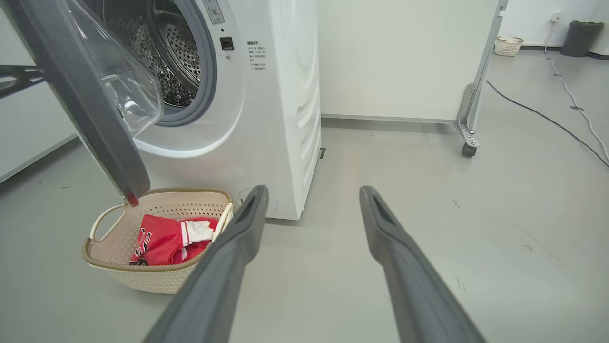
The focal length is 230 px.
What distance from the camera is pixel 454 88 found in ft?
2.907

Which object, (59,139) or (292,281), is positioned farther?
(59,139)

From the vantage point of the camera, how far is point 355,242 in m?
0.565

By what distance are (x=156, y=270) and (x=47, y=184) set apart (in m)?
1.004

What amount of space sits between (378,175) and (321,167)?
19.8 centimetres

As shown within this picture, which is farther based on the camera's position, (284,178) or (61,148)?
(61,148)

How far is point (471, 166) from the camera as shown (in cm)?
75.4

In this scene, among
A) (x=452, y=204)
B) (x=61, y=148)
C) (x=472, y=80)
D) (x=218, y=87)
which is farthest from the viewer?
(x=61, y=148)

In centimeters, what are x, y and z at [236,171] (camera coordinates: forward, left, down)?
(54.1, 15.5, -4.5)

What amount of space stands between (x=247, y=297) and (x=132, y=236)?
317 mm

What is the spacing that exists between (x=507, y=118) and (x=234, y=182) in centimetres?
119.5

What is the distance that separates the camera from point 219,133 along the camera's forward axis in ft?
1.652

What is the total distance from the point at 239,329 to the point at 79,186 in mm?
959

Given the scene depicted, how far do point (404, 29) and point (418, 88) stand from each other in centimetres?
21.9

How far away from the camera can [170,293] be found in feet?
1.591

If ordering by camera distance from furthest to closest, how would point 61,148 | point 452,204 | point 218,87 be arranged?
point 61,148 > point 452,204 > point 218,87

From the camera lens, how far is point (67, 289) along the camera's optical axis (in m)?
0.530

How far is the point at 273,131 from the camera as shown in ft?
1.524

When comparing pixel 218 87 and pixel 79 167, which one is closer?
pixel 218 87

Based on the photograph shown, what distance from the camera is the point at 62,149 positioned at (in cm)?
117.2

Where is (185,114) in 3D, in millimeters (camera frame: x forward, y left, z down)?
(491, 248, -163)

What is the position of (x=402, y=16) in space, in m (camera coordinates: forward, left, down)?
(0.791, -0.345, -0.607)

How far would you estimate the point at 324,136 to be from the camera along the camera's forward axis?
3.385 ft
